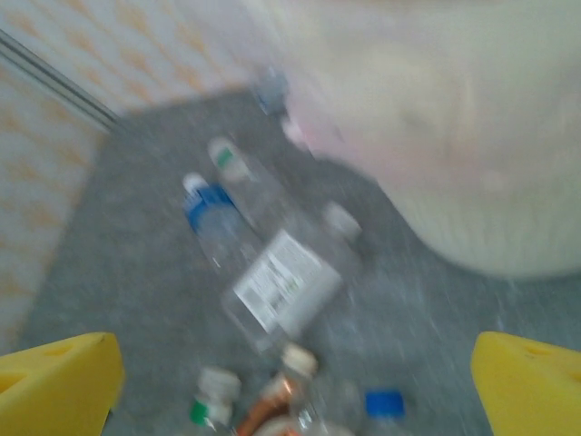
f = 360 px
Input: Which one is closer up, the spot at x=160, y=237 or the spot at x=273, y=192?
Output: spot at x=273, y=192
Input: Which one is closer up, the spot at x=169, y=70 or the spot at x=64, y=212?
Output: spot at x=169, y=70
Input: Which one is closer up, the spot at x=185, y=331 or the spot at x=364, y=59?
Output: spot at x=364, y=59
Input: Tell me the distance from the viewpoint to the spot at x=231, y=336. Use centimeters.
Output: 41.9
